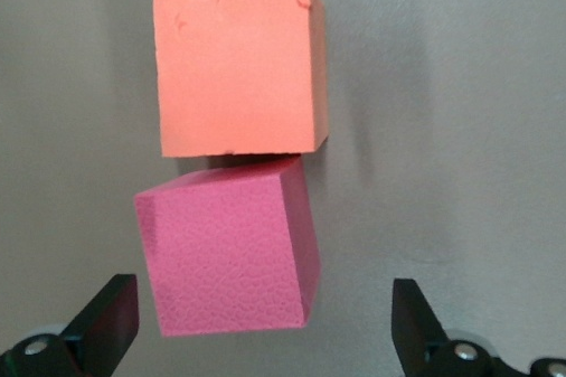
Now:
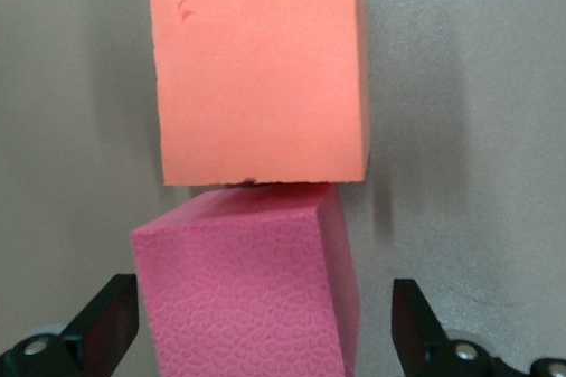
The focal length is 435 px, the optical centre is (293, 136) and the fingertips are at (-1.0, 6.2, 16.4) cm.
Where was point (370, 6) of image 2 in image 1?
[328, 18]
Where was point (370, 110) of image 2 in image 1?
[327, 99]
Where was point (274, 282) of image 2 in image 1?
[247, 231]
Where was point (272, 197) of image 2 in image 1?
[247, 170]
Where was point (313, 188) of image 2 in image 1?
[279, 159]
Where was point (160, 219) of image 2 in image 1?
[158, 186]
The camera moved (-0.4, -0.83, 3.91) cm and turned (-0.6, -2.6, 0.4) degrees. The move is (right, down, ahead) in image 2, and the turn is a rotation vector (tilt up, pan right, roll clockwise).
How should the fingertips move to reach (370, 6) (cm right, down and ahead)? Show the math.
Match in image 1: (328, 18)
Lens distortion: small
Without the rotation = (328, 18) rotated by (0.6, 2.6, -0.4) degrees = (347, 12)
Parallax in x = 347 - 370 = -23 px
Pixels from centre = 347 - 293 = 54 px
Depth = (focal length · move right - pixels from centre · move ahead) / parallax = (435 · (-0.4) - 54 · 3.91) / (-23) = (-174 - 211.14) / (-23) = -385.14 / (-23) = 16.7 cm
Right of the camera = (x - centre x) · depth / focal length = (370 - 293) · 16.7 / 435 = 3.0 cm
Down from the camera = (y - centre y) · depth / focal length = (6 - 136) · 16.7 / 435 = -5.0 cm
From the fingertips = (right, down, depth) - fingertips = (3.0, -5.0, 16.7) - (-1.0, 6.2, 16.4) = (4.0, -11.2, 0.3) cm
If I closed now, would that point be between the fingertips? no
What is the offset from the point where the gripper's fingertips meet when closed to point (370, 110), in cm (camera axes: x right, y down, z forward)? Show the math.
Match in image 1: (327, 99)
Lens distortion: small
Without the rotation = (327, 99) rotated by (0.6, 2.6, -0.4) degrees = (347, 94)
Parallax in x = 347 - 370 = -23 px
Pixels from centre = 347 - 293 = 54 px
Depth = (focal length · move right - pixels from centre · move ahead) / parallax = (435 · (-0.4) - 54 · 3.91) / (-23) = (-174 - 211.14) / (-23) = -385.14 / (-23) = 16.7 cm
Right of the camera = (x - centre x) · depth / focal length = (370 - 293) · 16.7 / 435 = 3.0 cm
Down from the camera = (y - centre y) · depth / focal length = (110 - 136) · 16.7 / 435 = -1.0 cm
From the fingertips = (right, down, depth) - fingertips = (3.0, -1.0, 16.7) - (-1.0, 6.2, 16.4) = (4.0, -7.2, 0.3) cm
If I closed now, would that point be between the fingertips? no
